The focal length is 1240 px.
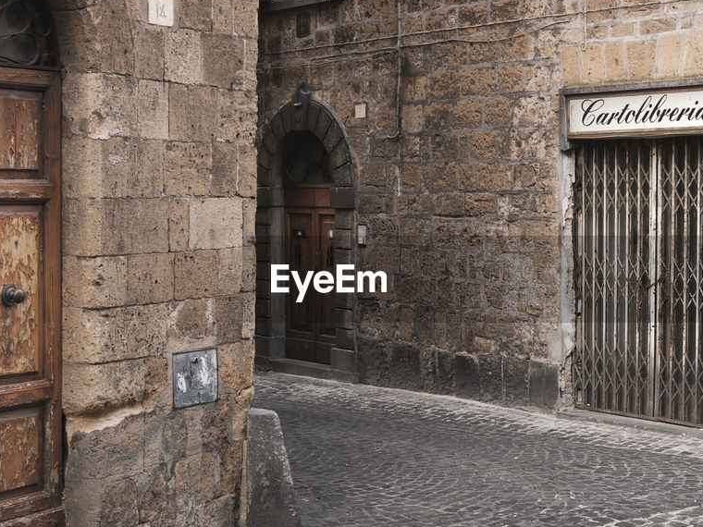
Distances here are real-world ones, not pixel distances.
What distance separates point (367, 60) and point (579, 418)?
4.44 meters

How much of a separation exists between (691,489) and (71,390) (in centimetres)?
415

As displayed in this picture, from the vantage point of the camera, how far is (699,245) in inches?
393

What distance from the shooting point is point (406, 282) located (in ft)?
41.4

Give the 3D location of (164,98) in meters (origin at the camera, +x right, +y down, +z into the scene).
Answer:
(-0.92, -0.81, 6.18)

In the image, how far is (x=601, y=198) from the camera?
426 inches

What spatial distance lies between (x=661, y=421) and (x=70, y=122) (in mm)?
6258

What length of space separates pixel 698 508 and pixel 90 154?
416 centimetres

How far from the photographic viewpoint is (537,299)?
11.2m

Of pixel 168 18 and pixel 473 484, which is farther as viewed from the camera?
pixel 473 484

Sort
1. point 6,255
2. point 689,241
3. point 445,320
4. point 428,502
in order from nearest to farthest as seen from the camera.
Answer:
point 6,255 < point 428,502 < point 689,241 < point 445,320

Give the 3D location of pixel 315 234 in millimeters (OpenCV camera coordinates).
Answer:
(-404, -332, 14213)

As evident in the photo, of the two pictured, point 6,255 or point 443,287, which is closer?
point 6,255

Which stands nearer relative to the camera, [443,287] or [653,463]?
[653,463]

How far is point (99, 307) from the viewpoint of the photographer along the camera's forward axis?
5872 mm

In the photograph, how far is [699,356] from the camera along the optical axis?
1004 cm

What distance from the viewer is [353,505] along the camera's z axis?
7548 mm

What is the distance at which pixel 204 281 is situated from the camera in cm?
644

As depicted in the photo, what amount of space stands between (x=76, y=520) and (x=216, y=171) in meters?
1.88

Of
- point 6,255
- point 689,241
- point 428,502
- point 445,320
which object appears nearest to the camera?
point 6,255

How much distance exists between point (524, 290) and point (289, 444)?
9.75 ft

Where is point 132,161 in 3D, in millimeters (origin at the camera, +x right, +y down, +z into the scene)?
(-1048, -490, 6038)

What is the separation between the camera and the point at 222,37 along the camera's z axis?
6487 mm
